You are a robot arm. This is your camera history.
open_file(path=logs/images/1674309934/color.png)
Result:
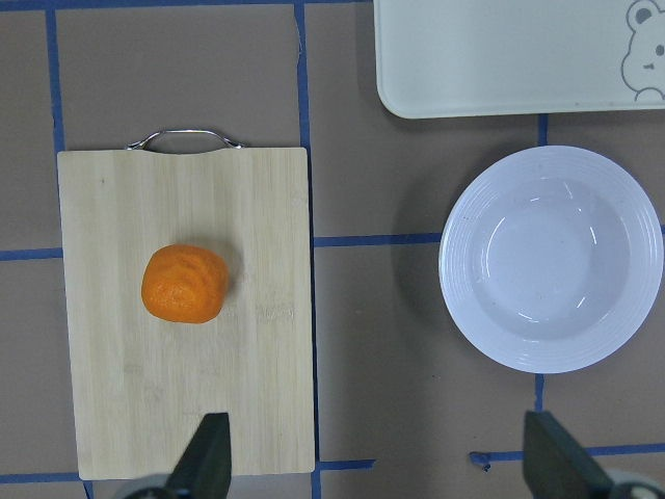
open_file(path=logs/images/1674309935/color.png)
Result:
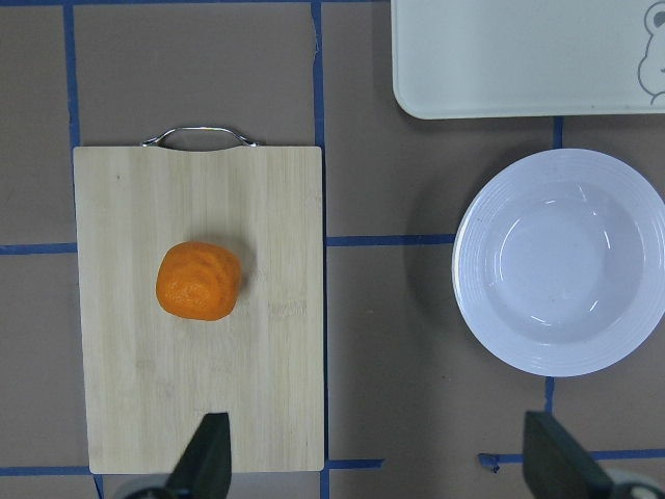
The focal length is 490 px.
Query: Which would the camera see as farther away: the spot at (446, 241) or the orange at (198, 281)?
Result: the spot at (446, 241)
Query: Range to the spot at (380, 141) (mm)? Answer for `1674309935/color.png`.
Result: 491 mm
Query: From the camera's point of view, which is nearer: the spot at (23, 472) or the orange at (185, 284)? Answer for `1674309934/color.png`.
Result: the orange at (185, 284)
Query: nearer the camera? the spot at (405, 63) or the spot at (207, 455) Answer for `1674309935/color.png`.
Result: the spot at (207, 455)
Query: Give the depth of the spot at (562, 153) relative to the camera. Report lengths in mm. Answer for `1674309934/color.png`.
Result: 465 mm
